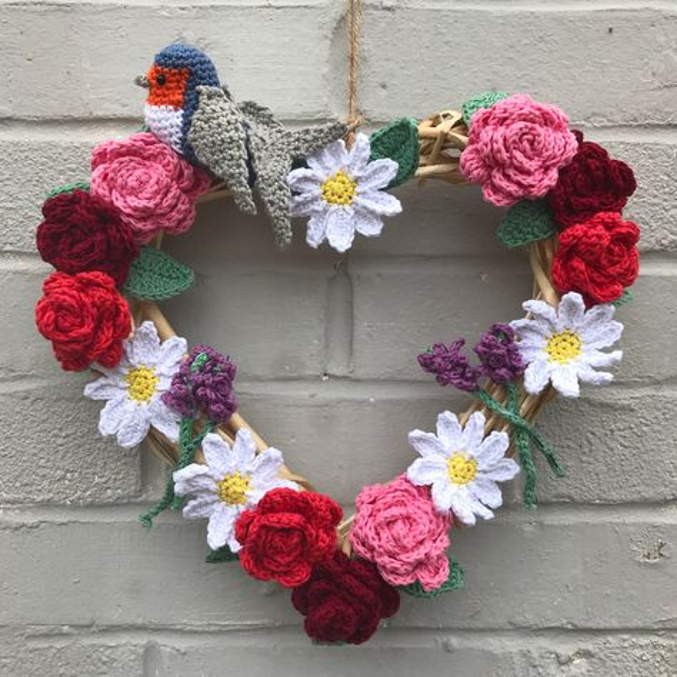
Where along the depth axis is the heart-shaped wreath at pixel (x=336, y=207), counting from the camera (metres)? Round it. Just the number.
0.71
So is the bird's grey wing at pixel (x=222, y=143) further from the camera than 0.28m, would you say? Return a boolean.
True
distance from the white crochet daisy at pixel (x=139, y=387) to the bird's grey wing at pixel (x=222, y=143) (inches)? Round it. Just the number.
6
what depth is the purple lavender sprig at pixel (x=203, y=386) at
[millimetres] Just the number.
693
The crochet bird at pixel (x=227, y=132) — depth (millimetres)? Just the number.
674
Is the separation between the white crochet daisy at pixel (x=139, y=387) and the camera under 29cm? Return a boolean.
False
